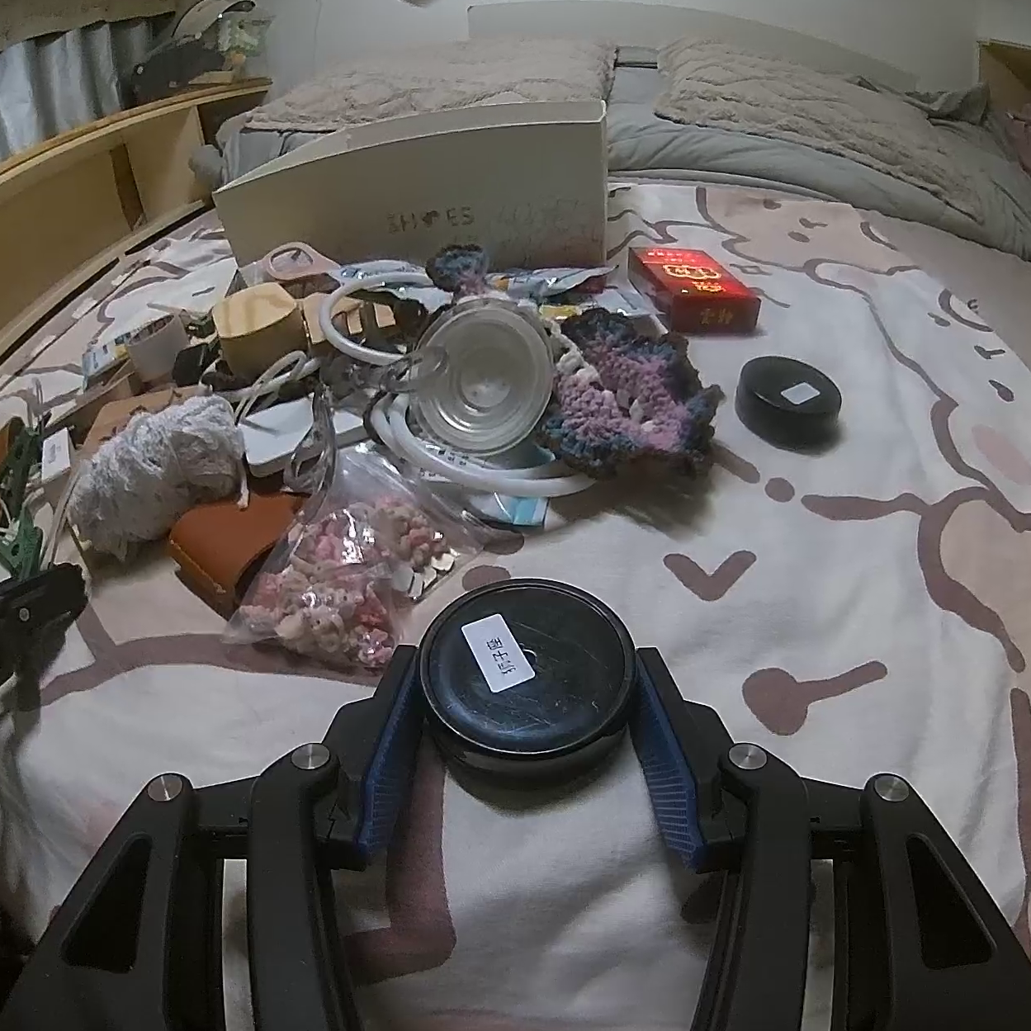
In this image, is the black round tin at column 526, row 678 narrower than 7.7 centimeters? Yes
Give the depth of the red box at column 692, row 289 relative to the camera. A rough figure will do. 25 centimeters
